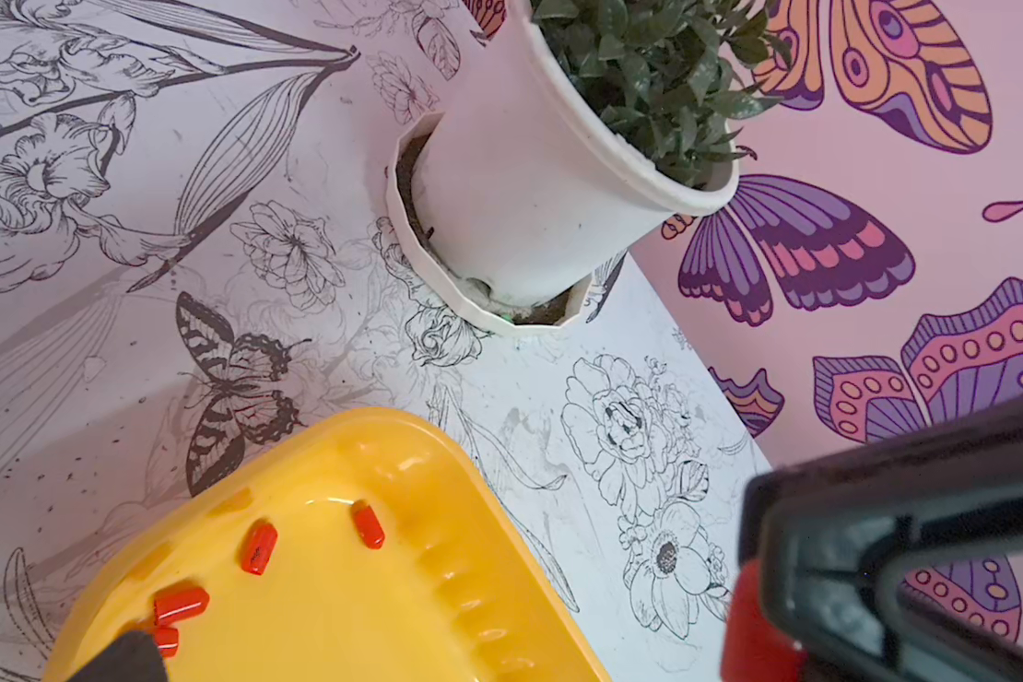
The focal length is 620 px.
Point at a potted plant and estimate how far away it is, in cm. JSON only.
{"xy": [582, 143], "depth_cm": 29.8}
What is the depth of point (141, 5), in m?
0.36
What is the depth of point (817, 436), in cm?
55.2
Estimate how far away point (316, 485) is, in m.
0.28
